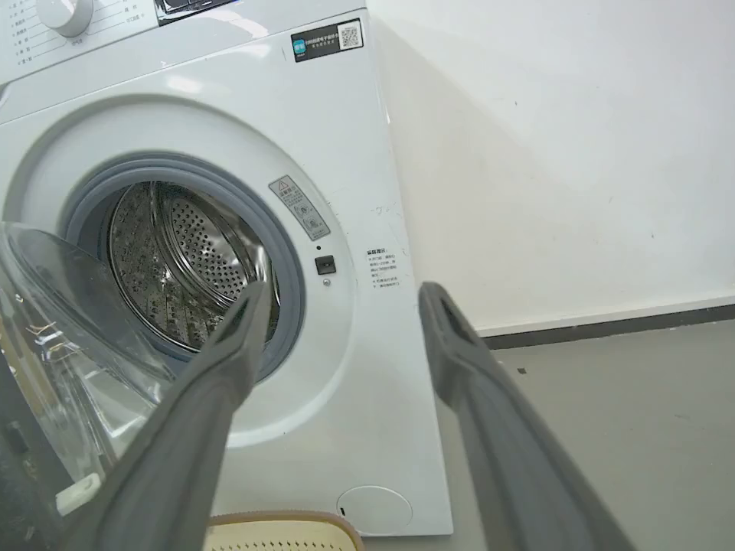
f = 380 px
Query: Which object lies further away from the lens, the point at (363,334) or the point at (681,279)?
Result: point at (681,279)
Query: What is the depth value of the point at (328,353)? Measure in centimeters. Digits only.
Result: 49.1
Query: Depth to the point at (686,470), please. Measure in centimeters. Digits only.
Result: 63.5
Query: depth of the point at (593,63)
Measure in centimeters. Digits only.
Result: 77.8
